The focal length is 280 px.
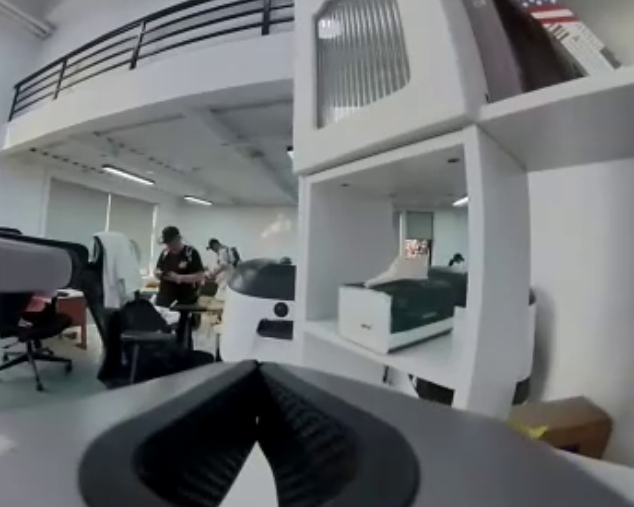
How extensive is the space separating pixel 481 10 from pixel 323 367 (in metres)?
0.594

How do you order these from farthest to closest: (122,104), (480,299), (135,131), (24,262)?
(135,131) → (122,104) → (480,299) → (24,262)

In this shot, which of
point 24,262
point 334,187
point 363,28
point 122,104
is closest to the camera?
point 24,262

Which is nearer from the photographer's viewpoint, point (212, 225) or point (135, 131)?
point (135, 131)

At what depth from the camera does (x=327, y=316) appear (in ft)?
1.583

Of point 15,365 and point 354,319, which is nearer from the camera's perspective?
point 354,319

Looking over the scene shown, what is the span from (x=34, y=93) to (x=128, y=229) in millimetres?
2830

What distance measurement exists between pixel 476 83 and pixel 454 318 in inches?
12.33

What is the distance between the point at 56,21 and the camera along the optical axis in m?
2.209

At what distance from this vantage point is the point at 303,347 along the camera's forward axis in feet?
1.507

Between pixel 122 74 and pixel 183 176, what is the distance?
2.353 m

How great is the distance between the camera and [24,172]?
9.408 feet

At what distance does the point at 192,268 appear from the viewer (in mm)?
2558

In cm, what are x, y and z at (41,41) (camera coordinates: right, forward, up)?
(-418.7, 228.6, 335.3)

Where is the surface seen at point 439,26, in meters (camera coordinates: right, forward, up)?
(0.145, 0.245, 0.239)

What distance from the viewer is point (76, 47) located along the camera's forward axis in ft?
7.214

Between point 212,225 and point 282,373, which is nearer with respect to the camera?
point 282,373

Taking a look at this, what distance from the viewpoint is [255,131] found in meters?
3.117

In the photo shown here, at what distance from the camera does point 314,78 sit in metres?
0.423

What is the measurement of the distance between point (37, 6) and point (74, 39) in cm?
169.3

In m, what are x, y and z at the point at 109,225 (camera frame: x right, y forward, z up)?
(-3.775, 4.193, 0.461)

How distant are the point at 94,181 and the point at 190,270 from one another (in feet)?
11.017

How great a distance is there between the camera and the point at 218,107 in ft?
8.291
